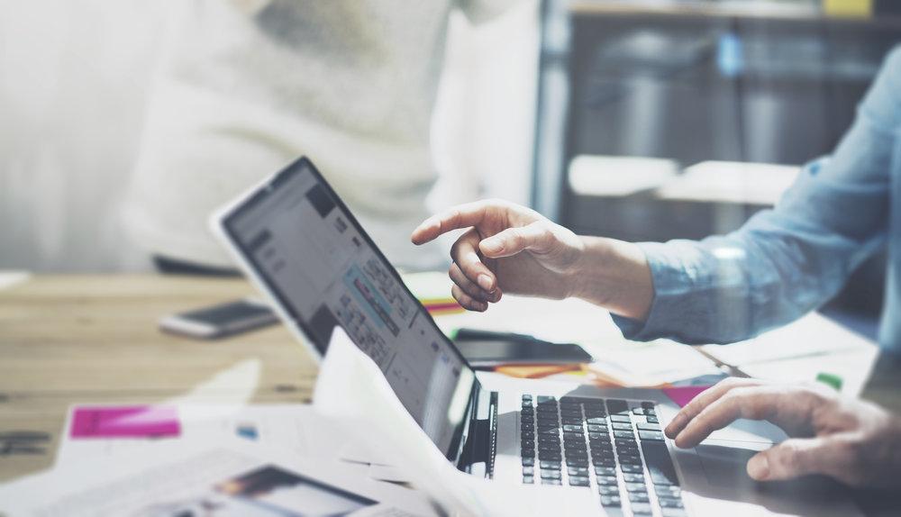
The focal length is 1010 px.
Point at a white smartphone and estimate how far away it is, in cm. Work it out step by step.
Position in the image: (221, 320)
Opposite edges: (159, 327), (274, 312)
Span in the image = √((274 - 159)² + (327 - 312)²) = 116 px
Physical span ≈ 15.6 cm
Distance = focal length × physical span / span in the image = 1010 × 15.6 / 116 = 135.8 cm
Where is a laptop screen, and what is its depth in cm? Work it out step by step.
Position in the image: (351, 294)
Opposite edges: (259, 191), (462, 418)
Span in the image = √((462 - 259)² + (418 - 191)²) = 305 px
Physical span ≈ 23.1 cm
Distance = focal length × physical span / span in the image = 1010 × 23.1 / 305 = 76.5 cm
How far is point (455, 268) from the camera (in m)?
0.79
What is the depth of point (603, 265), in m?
0.79
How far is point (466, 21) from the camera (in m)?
0.99
